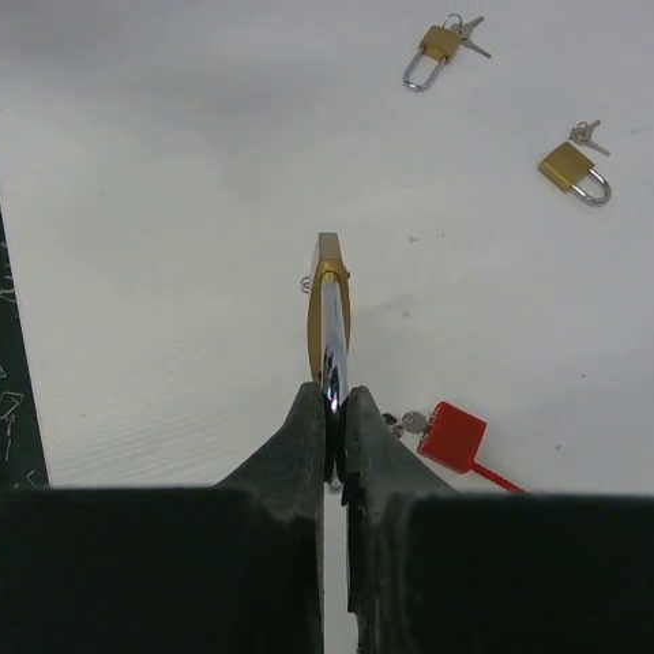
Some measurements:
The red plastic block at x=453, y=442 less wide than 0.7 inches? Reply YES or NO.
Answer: NO
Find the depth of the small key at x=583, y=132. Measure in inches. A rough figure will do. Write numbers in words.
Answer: eighteen inches
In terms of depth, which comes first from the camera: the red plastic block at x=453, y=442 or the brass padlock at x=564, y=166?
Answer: the red plastic block
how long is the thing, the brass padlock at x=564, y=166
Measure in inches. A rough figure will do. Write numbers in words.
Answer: two inches
